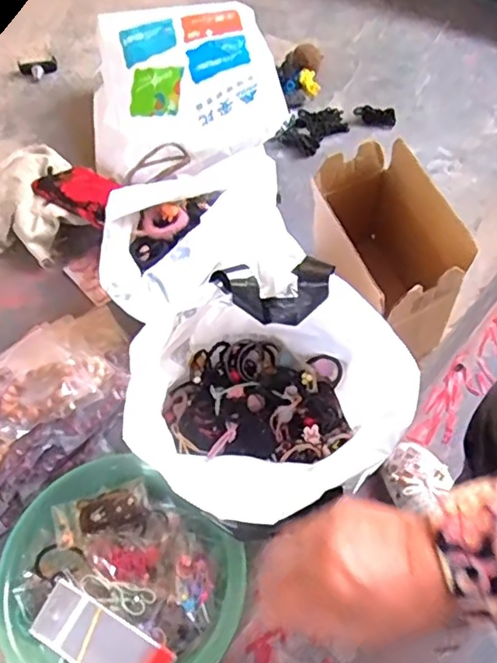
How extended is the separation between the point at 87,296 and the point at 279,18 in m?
0.71

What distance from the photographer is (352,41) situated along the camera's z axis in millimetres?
1116

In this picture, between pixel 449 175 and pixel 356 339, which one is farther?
pixel 449 175

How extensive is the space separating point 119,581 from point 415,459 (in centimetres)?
45.5

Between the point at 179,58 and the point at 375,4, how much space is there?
518 millimetres

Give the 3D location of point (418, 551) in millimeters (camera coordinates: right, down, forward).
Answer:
(97, 126, 338)

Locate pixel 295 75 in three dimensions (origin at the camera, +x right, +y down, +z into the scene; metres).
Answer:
(0.080, -0.437, 1.027)

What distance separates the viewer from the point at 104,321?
30.88 inches

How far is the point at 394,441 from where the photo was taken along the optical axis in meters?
0.53

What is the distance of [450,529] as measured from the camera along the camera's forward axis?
34.0 centimetres

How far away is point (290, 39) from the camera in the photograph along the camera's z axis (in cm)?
115.0

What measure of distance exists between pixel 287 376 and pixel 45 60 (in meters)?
0.81

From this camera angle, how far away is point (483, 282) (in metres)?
0.82

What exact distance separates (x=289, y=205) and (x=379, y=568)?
679 mm

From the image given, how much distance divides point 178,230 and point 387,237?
276 mm

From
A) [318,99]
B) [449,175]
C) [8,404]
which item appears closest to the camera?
[8,404]

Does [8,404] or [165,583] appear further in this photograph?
[8,404]

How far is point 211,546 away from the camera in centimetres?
59.3

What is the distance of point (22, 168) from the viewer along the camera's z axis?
2.909 ft

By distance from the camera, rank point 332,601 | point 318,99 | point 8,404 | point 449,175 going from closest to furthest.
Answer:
point 332,601 → point 8,404 → point 449,175 → point 318,99

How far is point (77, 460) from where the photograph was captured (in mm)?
670

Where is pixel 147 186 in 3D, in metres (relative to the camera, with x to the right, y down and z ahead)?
(-0.128, -0.183, 0.757)

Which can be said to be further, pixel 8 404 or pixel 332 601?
pixel 8 404
